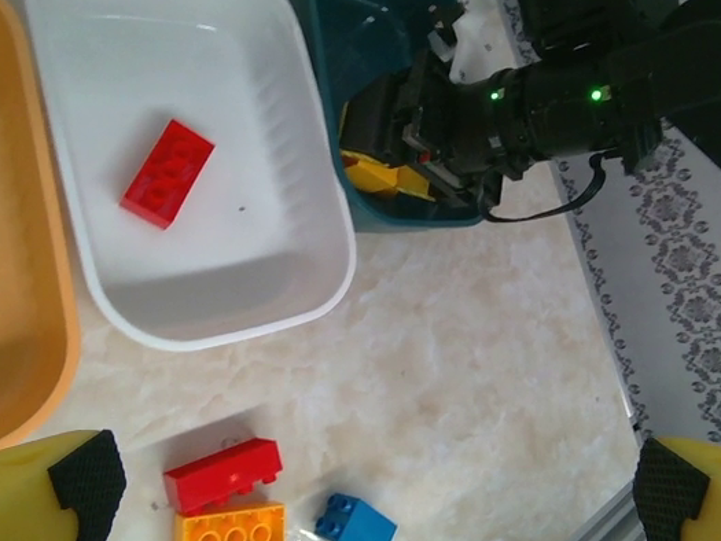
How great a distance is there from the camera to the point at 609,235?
25.93 inches

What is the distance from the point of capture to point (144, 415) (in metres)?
0.33

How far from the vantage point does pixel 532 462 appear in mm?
501

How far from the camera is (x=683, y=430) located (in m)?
0.63

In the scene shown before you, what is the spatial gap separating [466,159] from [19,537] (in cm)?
30.0

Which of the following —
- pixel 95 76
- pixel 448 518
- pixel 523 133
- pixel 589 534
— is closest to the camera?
pixel 523 133

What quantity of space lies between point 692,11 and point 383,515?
1.106 feet

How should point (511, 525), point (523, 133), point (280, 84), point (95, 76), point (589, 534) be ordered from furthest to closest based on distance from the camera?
point (589, 534) → point (511, 525) → point (280, 84) → point (95, 76) → point (523, 133)

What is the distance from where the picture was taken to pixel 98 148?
13.41 inches

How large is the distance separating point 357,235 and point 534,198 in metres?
0.24

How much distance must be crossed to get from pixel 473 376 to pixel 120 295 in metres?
0.30

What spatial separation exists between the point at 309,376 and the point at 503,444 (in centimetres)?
20.5

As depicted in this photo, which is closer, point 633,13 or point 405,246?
point 633,13

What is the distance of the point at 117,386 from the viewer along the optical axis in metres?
0.32

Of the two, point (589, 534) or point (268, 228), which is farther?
point (589, 534)

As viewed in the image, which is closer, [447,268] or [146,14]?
[146,14]

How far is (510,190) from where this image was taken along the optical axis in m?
0.56

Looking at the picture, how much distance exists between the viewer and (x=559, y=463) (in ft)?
1.71

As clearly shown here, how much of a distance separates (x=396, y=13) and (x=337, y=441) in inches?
15.21

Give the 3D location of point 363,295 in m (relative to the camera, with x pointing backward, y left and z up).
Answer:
(-0.434, -0.003, -0.020)

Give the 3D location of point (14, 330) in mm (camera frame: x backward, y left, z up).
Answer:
(-297, 189, -33)

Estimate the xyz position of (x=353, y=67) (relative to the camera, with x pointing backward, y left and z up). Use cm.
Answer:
(-47.3, 0.6, 17.8)

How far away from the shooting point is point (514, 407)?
1.645 feet
